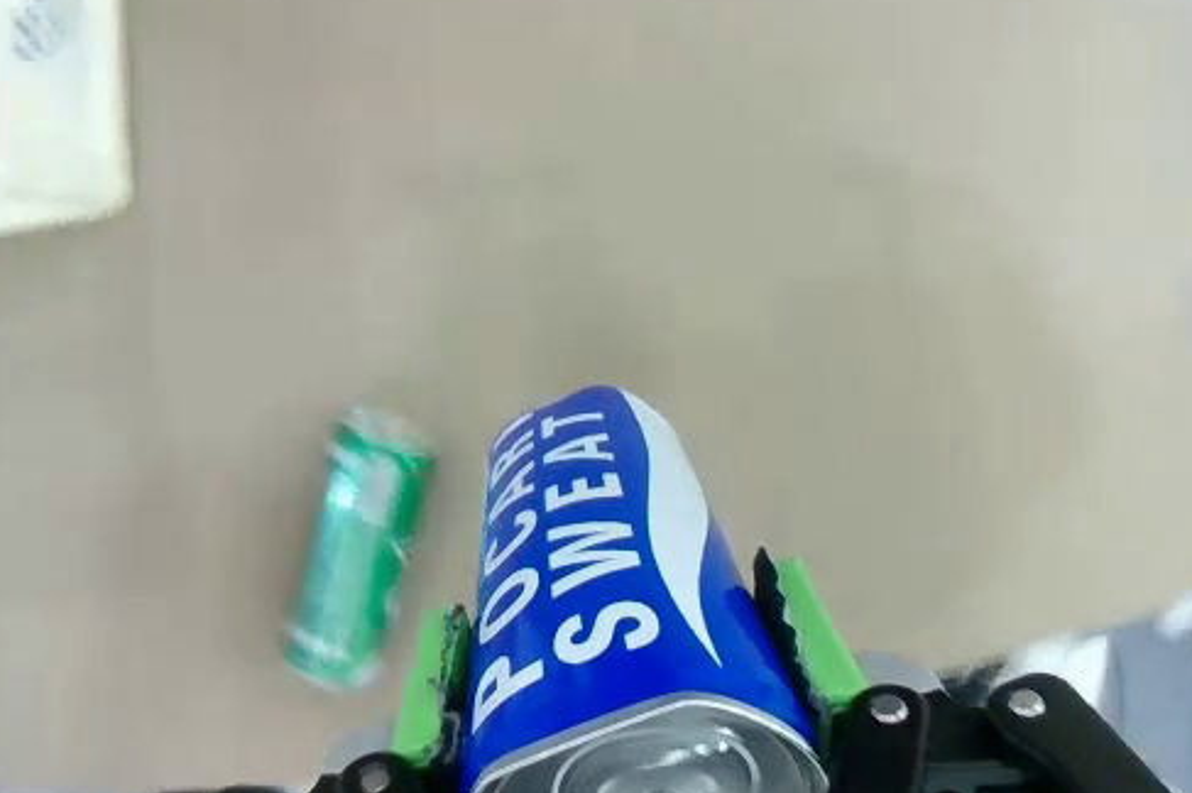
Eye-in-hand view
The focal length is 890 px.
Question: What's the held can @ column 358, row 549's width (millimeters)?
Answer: About 49 millimeters across.

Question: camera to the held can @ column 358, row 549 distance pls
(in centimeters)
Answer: It's about 42.0 centimeters away.

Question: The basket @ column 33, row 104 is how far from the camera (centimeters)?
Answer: The camera is 29.3 centimeters from the basket @ column 33, row 104.

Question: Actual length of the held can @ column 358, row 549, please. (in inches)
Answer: 5.6 inches or so.

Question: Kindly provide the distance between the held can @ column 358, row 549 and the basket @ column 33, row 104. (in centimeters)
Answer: roughly 25.2 centimeters

